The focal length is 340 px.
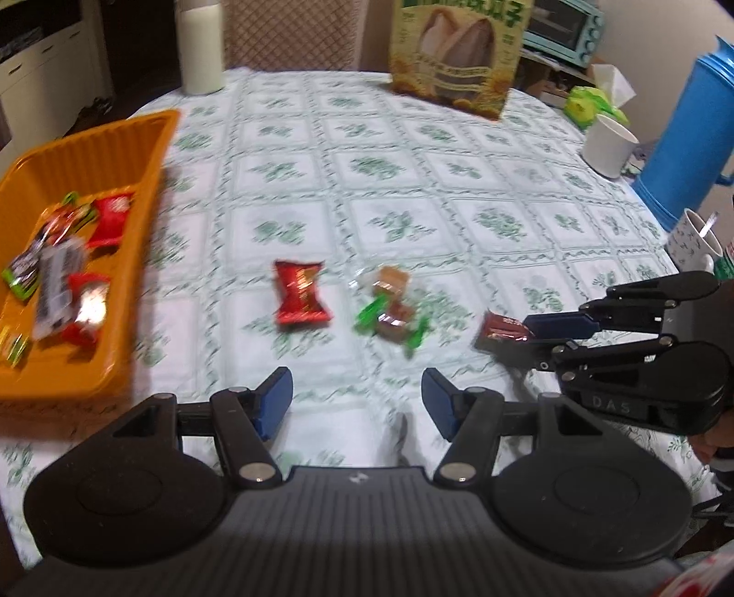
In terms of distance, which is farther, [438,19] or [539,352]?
[438,19]

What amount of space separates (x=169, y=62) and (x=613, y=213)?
10.020 ft

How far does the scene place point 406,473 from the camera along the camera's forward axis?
6.0cm

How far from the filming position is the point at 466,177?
1.120ft

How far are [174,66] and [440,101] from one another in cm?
273.5

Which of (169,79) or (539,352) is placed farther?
(169,79)

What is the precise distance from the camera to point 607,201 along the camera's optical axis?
377 millimetres

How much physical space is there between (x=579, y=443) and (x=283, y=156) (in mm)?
340

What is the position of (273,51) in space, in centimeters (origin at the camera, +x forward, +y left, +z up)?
(89.1, 27.7, 77.8)

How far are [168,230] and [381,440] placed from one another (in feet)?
0.747

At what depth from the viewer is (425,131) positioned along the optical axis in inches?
15.76

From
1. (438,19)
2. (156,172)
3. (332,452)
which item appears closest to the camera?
(332,452)

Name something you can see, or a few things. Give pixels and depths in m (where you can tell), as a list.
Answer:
- bright red packet (301,299): 0.210 m
- blue jug (688,129)
- orange tray (152,184): 0.189 m
- white bottle (202,46): 0.367 m
- large sunflower-seed bag (459,55): 0.394 m
- green-wrapped candy (395,322): 0.209 m

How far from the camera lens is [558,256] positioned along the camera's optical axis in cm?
28.6

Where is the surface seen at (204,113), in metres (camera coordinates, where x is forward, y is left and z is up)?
(0.382, 0.207, 0.238)

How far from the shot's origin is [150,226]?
0.820ft

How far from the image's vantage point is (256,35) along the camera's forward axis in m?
0.830

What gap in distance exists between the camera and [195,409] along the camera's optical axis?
0.089 meters
